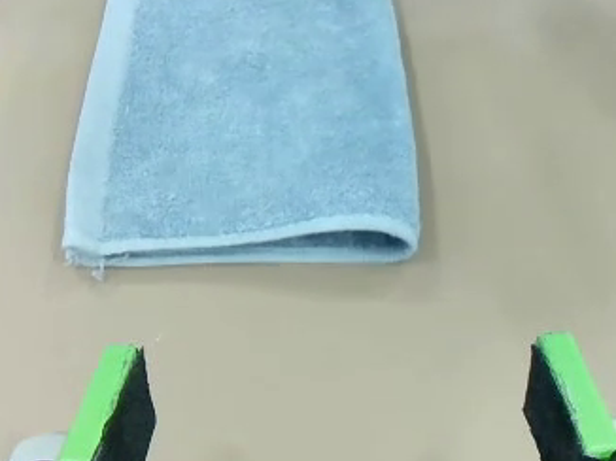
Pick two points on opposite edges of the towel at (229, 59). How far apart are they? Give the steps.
Physical size: about 17.9 cm
Endpoints: (93, 62), (399, 56)
Size in the image = sqrt((399 - 93)^2 + (62 - 56)^2) = 306 px
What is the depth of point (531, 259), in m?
0.331
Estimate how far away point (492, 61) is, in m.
0.412
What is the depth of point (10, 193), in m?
0.322
